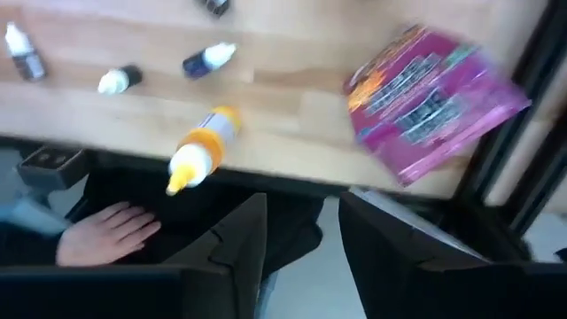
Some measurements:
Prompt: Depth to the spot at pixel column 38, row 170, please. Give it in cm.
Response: 28.1 cm

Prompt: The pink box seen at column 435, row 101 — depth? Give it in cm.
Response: 13.6 cm

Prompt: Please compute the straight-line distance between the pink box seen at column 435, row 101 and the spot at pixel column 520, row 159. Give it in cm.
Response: 20.9 cm

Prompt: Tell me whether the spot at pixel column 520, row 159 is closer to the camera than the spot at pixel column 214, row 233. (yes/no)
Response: No

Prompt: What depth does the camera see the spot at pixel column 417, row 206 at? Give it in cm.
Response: 30.8 cm

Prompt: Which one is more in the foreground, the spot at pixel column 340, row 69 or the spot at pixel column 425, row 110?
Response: The spot at pixel column 425, row 110

